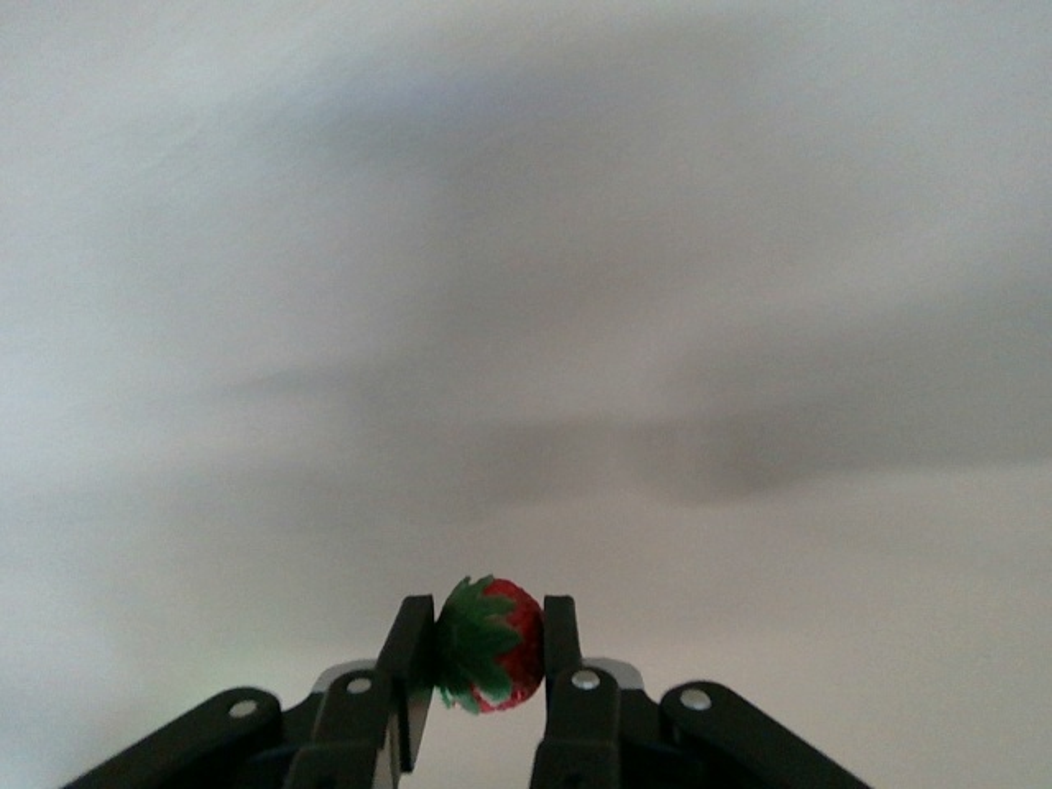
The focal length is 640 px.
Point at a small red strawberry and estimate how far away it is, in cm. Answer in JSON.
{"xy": [490, 623], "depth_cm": 14.2}
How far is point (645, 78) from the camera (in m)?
0.163
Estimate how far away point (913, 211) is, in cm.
16.5
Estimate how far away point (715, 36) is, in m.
0.155
